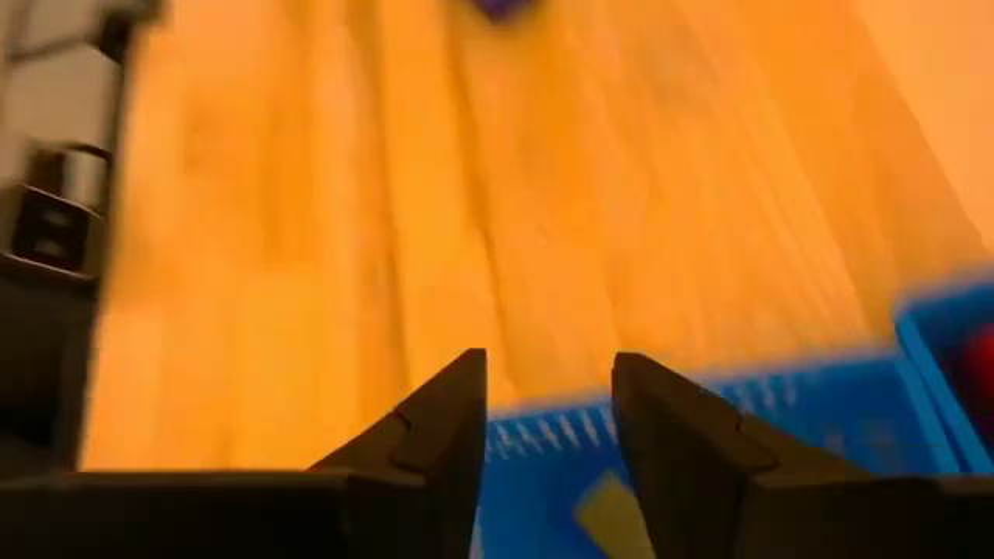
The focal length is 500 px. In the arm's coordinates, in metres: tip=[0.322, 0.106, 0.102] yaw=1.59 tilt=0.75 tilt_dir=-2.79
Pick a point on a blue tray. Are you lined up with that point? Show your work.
Blue tray: at (957, 315)
Going straight down, the gripper lands at: (599, 408)
Offset right in the image ≈ 0.128 m
Offset up in the image ≈ 0.029 m
Image right, in the arm's axes = (cos(yaw), sin(yaw)) = (cos(1.59), sin(1.59)) = (-0.019, 1.000)
Image up, in the arm's axes = (-sin(yaw), cos(yaw)) = (-1.000, -0.019)
Move = offset right × image right + offset up × image up = 0.128 × (-0.019, 1.000) + 0.029 × (-1.000, -0.019) = (-0.031, 0.127) m
Target = tip + move = (0.322, 0.106) + (-0.031, 0.127) = (0.291, 0.233) m
Length of the move = √((-0.031)² + 0.127²) = 0.131 m
Lined up (within 0.02 m)? 0.131 ≥ 0.02, so no
